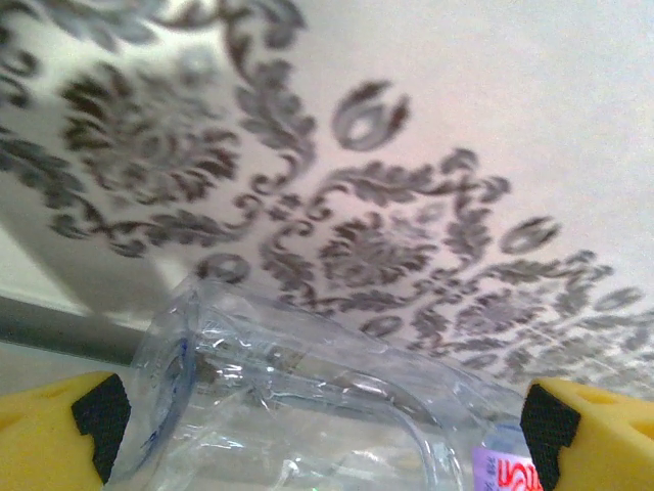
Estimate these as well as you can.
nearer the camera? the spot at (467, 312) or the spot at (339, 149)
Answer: spot at (339, 149)
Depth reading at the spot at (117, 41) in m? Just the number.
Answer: 0.060
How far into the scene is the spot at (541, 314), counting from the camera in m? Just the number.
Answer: 0.139
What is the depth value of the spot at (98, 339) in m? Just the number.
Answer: 0.124
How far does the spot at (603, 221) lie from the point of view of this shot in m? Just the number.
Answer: 0.103
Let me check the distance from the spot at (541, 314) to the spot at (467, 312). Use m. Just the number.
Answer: 0.029
